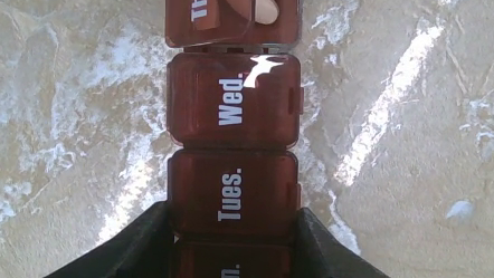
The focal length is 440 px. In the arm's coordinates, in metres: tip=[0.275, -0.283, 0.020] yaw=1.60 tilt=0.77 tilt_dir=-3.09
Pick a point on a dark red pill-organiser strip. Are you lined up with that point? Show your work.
Dark red pill-organiser strip: pixel (233, 114)
Spot straight below the gripper: (233, 217)
Error right in the image ≈ 0.001 m
Error up in the image ≈ 0.035 m
Image right, in the arm's axes = (cos(yaw), sin(yaw)) = (cos(1.60), sin(1.60)) = (-0.029, 1.000)
Image up, in the arm's axes = (-sin(yaw), cos(yaw)) = (-1.000, -0.029)
Move = error right × image right + error up × image up = 0.001 × (-0.029, 1.000) + 0.035 × (-1.000, -0.029) = (-0.035, 0.000) m
New position = tip + move = (0.275, -0.283) + (-0.035, 0.000) = (0.240, -0.283) m
Length of the move = √((-0.035)² + 0.000²) = 0.035 m
Lined up (within 0.02 m)? 0.035 ≥ 0.02, so no
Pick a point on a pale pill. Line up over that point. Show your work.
Pale pill: pixel (267, 5)
Spot straight below the gripper: (233, 217)
Error right in the image ≈ 0.011 m
Error up in the image ≈ 0.067 m
Image right, in the arm's axes = (cos(yaw), sin(yaw)) = (cos(1.60), sin(1.60)) = (-0.029, 1.000)
Image up, in the arm's axes = (-sin(yaw), cos(yaw)) = (-1.000, -0.029)
Move = error right × image right + error up × image up = 0.011 × (-0.029, 1.000) + 0.067 × (-1.000, -0.029) = (-0.067, 0.009) m
New position = tip + move = (0.275, -0.283) + (-0.067, 0.009) = (0.208, -0.274) m
Length of the move = √((-0.067)² + 0.009²) = 0.068 m
Lined up before moving (within 0.02 m)? 0.068 ≥ 0.02, so no
